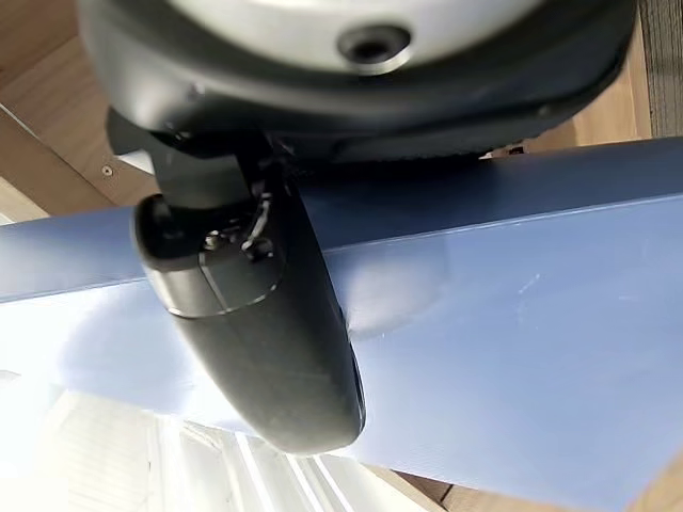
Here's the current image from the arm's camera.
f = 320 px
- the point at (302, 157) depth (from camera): 2.6 inches.
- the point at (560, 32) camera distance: 1.5 inches.
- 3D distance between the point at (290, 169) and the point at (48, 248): 4.0 inches.
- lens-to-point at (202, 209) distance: 2.5 inches.
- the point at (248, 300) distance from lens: 2.5 inches.
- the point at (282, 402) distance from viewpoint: 3.1 inches.
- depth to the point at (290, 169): 2.7 inches.
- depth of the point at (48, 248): 4.4 inches.
